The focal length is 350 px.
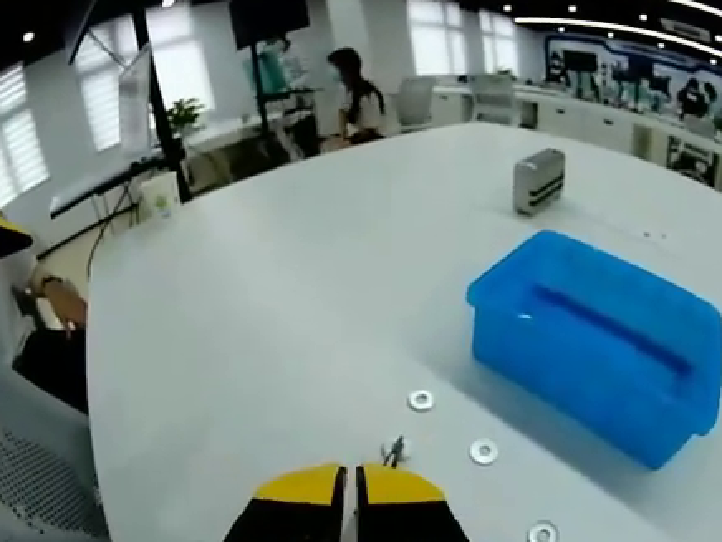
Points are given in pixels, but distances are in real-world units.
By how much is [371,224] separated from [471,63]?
6528 mm

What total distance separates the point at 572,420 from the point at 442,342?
0.344 feet

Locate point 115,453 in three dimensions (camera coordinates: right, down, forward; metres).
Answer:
(-0.165, 0.120, 0.169)

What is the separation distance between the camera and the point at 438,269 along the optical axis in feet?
1.04

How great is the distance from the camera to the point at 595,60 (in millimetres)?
3661

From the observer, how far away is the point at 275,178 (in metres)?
0.66

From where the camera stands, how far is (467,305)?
26.8cm

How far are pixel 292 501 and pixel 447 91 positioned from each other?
10.956 feet

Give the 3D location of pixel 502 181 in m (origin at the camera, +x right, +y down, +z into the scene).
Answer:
(0.226, -0.145, 0.518)

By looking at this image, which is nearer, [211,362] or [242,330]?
[211,362]

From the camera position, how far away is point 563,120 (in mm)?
2134

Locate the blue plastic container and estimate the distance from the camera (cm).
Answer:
[601,329], 22.0 cm

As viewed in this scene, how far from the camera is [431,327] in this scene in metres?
0.25

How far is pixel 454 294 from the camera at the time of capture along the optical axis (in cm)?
28.3

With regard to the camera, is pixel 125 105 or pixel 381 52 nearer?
pixel 125 105

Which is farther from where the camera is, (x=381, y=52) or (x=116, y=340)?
(x=381, y=52)

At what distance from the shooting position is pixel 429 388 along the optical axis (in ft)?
0.67

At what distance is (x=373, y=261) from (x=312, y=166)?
1.404ft
